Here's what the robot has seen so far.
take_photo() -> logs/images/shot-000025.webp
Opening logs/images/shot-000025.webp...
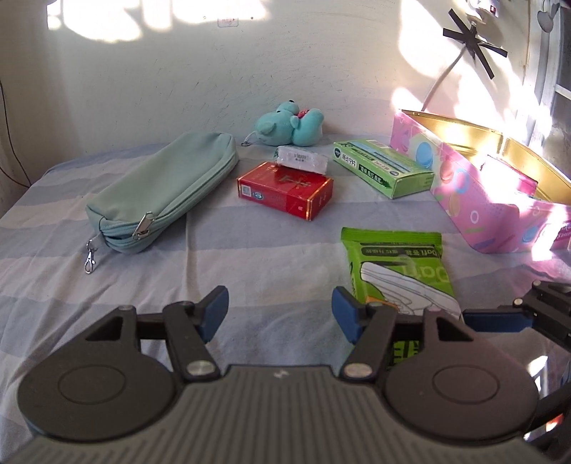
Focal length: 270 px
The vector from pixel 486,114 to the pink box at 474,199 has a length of 491 millimetres.
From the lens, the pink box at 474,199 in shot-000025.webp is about 219 millimetres away.
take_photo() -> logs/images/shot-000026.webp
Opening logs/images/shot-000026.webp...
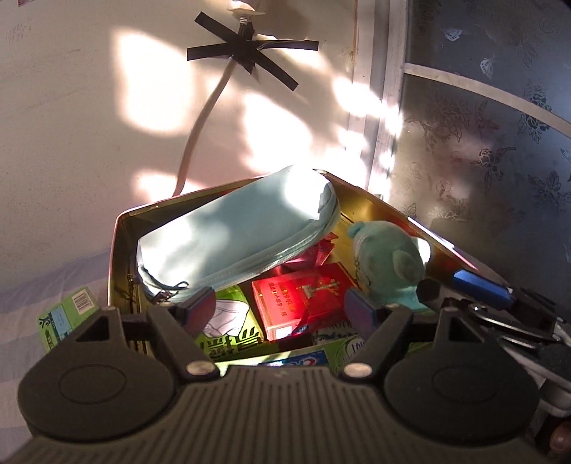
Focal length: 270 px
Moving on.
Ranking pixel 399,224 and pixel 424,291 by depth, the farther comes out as pixel 399,224.
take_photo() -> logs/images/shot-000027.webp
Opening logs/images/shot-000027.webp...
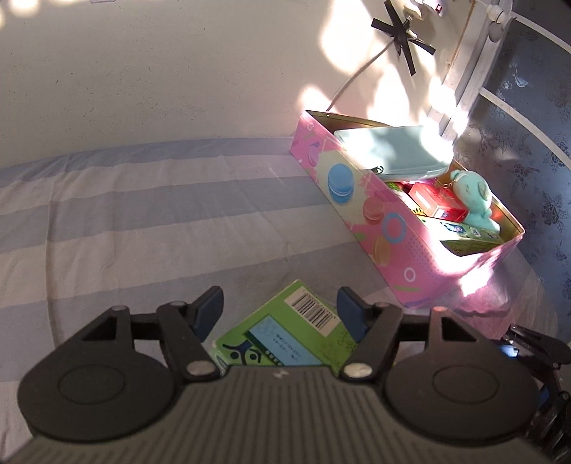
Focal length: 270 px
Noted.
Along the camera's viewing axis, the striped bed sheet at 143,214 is 230 millimetres out.
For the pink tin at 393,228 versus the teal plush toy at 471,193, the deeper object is the teal plush toy.
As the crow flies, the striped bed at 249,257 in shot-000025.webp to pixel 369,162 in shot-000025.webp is 191 millimetres.
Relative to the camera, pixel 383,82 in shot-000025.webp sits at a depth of 430 millimetres.
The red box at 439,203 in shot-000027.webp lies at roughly 308 millimetres from the camera.
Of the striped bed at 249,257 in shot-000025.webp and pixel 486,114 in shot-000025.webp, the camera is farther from pixel 486,114 in shot-000025.webp.
